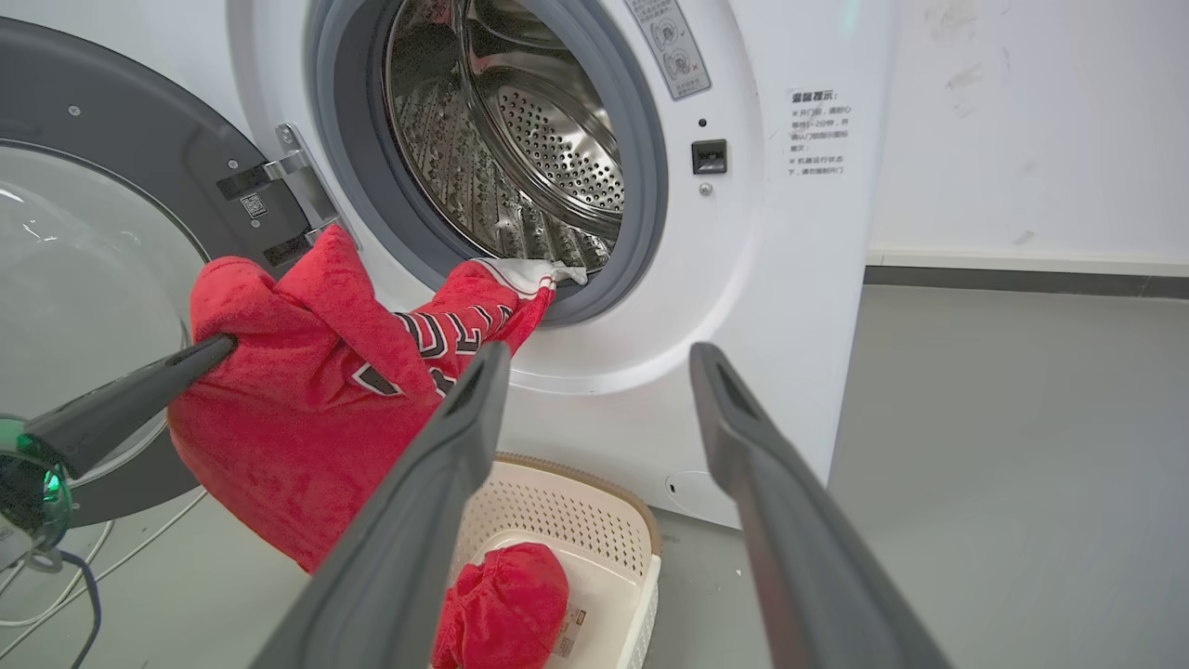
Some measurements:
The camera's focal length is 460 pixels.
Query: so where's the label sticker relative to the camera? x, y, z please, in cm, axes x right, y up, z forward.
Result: (12.8, 11.0, 25.1)
